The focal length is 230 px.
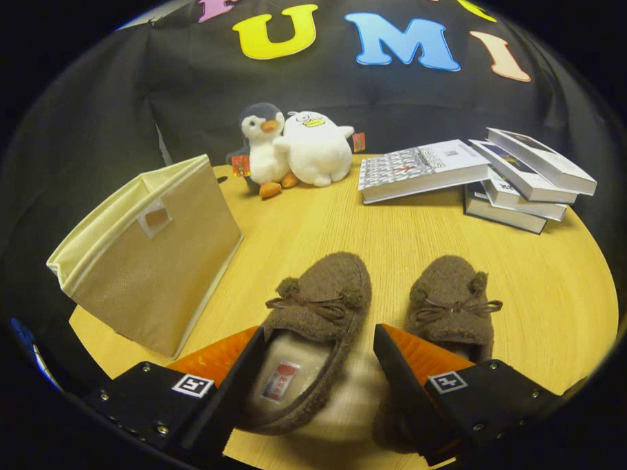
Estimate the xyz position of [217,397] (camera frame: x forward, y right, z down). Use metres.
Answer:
(0.061, -0.039, 0.074)

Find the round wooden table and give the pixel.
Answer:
(533, 289)

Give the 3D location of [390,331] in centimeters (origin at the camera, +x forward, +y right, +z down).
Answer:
(13.0, 5.1, 7.3)

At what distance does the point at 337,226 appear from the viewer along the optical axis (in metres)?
0.38

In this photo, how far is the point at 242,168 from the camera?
0.46 metres

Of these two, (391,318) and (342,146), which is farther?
(342,146)

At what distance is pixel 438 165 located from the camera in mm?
345

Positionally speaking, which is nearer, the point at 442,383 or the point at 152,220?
the point at 442,383

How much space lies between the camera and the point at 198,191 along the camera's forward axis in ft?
0.86

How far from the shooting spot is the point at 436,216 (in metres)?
0.34

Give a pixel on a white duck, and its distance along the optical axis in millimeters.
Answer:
[316,147], 435 millimeters

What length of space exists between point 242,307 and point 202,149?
86.1cm

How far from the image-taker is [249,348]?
0.11 meters

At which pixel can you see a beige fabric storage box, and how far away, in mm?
(161,268), 203 mm

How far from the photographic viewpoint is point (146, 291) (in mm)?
176

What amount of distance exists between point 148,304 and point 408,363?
236 millimetres

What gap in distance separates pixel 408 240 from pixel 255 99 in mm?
756

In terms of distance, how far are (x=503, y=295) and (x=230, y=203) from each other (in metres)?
0.58

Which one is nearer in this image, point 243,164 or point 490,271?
point 490,271

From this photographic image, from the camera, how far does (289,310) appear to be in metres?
0.17

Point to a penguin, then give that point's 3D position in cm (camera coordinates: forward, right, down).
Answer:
[262,147], at (44.2, -10.8, -21.5)
